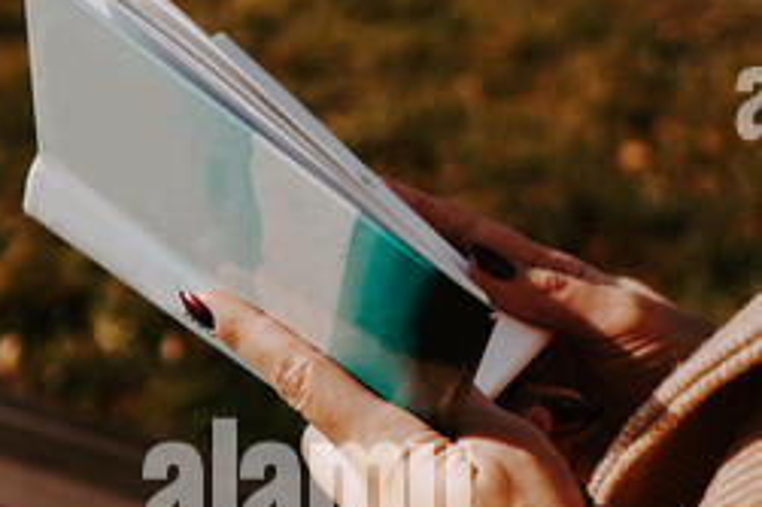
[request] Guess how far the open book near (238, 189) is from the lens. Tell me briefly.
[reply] 62.1cm, roughly.
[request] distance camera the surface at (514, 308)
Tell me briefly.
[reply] I'd say 69.2cm.
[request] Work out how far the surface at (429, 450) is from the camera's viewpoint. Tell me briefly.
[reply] It's 62.8cm away.
